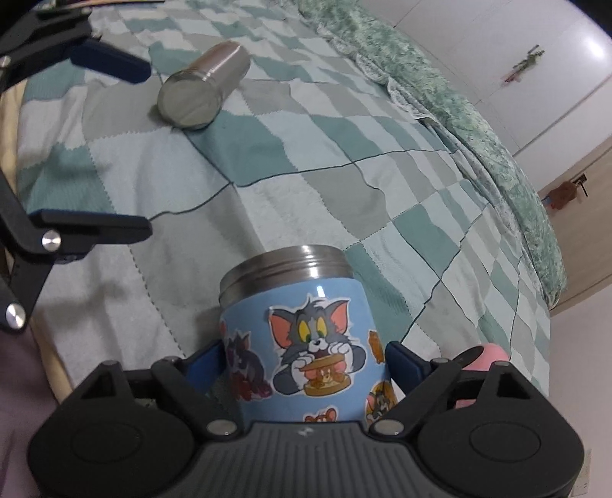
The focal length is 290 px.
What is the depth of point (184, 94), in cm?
20.2
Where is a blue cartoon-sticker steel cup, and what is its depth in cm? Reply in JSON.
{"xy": [306, 340], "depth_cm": 10.1}
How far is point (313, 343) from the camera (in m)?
0.101
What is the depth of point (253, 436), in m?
0.054
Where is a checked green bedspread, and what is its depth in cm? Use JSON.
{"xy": [344, 184], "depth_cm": 32.4}
